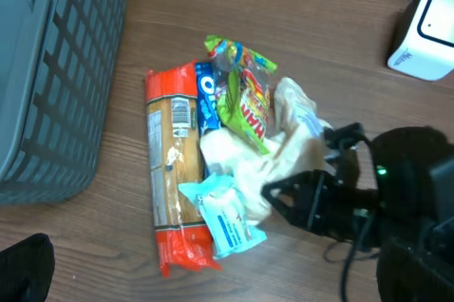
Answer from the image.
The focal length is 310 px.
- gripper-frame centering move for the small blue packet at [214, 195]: right 3mm, down 165mm
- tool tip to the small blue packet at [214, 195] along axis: 260mm
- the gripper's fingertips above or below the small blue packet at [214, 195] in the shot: below
